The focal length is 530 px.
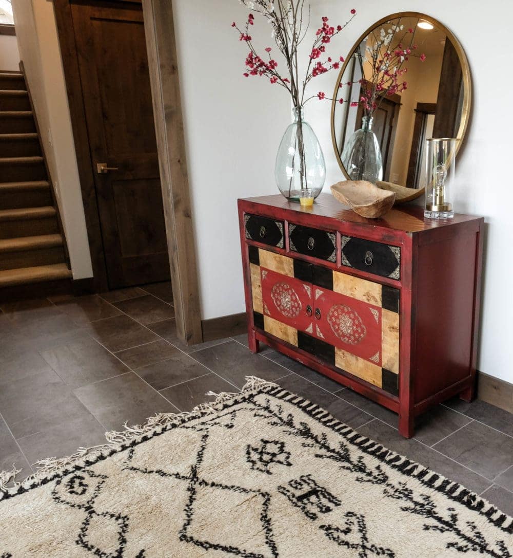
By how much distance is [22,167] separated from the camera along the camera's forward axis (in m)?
5.05

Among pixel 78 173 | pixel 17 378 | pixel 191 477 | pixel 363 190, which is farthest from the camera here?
pixel 78 173

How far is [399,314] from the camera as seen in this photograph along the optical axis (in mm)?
1963

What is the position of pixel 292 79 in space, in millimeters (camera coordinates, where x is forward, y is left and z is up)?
(2529, -171, 953)

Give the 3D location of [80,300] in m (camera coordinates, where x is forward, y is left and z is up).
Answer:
(4.07, 1.36, -0.16)

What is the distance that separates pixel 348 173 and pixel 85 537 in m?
1.95

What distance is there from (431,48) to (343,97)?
553 mm

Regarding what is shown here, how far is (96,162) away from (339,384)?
2.60m

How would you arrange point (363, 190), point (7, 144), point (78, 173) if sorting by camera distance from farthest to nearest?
point (7, 144)
point (78, 173)
point (363, 190)

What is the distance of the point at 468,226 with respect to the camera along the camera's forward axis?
203cm

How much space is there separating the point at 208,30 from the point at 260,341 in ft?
5.59

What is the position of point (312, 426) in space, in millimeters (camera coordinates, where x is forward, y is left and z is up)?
(2164, -228, -605)

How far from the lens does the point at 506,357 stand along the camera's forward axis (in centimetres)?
221

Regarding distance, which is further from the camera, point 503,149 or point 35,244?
point 35,244

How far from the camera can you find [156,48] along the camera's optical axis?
2.71 metres

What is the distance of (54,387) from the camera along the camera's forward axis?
269cm

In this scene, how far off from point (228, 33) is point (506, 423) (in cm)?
236

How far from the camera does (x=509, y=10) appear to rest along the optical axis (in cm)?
193

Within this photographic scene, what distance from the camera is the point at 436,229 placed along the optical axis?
1.91 m

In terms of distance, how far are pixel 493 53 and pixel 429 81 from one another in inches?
11.0

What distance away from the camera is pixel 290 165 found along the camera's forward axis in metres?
2.61

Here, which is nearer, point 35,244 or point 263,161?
point 263,161

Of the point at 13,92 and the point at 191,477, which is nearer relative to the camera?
the point at 191,477
